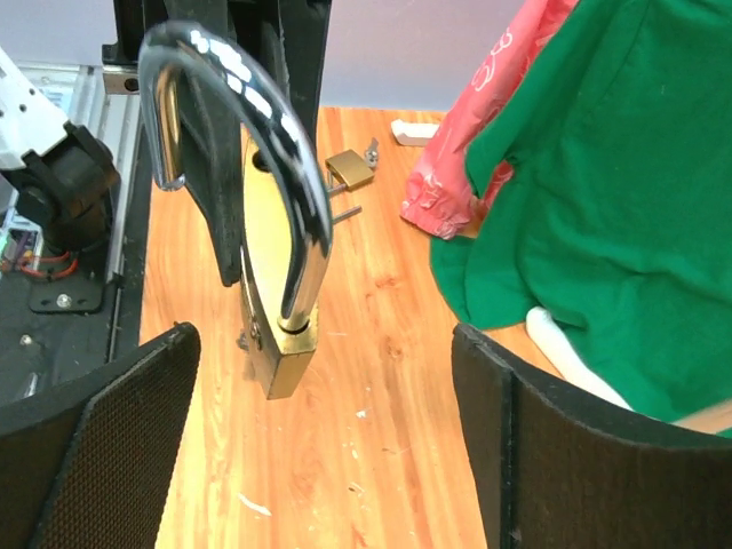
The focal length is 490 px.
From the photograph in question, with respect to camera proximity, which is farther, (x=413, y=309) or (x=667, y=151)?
(x=413, y=309)

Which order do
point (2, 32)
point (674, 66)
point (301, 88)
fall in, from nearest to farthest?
point (301, 88)
point (674, 66)
point (2, 32)

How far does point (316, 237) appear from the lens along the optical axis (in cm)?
8.8

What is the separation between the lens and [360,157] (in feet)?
2.30

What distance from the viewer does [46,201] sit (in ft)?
1.44

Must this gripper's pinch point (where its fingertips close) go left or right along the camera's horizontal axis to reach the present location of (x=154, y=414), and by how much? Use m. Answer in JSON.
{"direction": "left", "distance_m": 0.037}

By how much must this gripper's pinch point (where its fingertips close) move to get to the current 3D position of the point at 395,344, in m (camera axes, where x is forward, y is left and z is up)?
(0.418, -0.045, -0.062)

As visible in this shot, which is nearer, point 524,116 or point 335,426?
point 524,116

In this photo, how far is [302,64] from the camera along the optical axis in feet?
0.47

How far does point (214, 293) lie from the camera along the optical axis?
55.2 cm

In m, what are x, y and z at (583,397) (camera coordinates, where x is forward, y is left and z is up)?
(0.093, -0.040, -0.023)

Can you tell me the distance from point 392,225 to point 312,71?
1.693ft

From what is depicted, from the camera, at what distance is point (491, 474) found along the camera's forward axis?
0.11 meters

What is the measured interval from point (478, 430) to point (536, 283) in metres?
0.50

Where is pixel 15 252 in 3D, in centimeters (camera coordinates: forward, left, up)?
(52.2, 38.7, 2.5)

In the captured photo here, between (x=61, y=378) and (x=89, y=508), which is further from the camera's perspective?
(x=61, y=378)

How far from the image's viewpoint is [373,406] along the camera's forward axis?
52.2 centimetres

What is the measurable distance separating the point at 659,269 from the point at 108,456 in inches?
21.45

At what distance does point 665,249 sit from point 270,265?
491mm

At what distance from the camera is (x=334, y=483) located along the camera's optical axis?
47.2cm

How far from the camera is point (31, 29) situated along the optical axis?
645mm

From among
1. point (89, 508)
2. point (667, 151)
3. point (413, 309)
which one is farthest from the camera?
point (413, 309)

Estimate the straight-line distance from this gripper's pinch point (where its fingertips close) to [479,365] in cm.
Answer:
4.8

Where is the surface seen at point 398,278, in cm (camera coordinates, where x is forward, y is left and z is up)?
(61.7, -4.0, -0.5)

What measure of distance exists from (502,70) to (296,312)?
465 millimetres

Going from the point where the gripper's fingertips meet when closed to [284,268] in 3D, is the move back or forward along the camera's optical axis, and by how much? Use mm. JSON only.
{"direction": "back", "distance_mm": 21}

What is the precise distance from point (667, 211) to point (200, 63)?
1.641ft
